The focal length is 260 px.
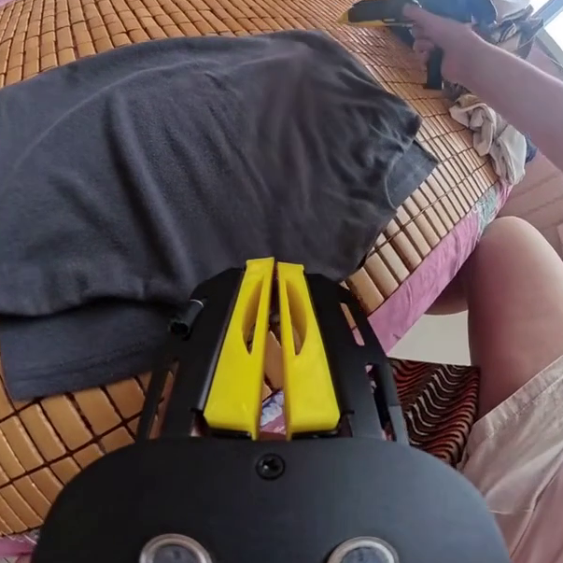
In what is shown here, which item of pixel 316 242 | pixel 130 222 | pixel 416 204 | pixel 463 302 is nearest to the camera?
pixel 130 222

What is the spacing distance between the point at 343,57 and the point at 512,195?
20.37 inches

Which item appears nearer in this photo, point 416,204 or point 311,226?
point 311,226

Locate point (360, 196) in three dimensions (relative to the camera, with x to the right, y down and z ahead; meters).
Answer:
(0.077, -0.081, 0.238)

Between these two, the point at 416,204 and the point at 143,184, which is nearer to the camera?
the point at 143,184

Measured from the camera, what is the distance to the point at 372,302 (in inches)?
8.58

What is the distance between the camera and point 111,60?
183mm

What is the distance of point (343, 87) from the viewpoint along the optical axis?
27.9 cm

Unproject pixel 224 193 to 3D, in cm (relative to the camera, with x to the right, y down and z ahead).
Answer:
(-4.4, -6.8, 19.3)

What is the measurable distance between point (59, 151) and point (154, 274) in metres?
0.14

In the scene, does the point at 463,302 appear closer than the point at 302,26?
No

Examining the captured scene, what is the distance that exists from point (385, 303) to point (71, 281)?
9.71 inches

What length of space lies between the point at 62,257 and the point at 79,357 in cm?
6.9

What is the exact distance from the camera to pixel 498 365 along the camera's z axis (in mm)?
251

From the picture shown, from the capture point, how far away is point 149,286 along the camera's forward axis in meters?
0.16

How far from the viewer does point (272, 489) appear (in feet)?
0.15

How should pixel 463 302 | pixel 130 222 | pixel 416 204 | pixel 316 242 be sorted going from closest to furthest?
pixel 130 222, pixel 316 242, pixel 416 204, pixel 463 302

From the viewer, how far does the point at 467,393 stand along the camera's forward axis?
259 millimetres

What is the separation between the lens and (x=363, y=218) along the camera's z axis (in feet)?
0.76

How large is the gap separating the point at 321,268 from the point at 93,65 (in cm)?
32.0

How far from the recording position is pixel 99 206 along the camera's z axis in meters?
0.16

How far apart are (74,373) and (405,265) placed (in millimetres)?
287

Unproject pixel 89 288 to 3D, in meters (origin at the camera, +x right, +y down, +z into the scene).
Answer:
(-0.126, 0.007, 0.146)
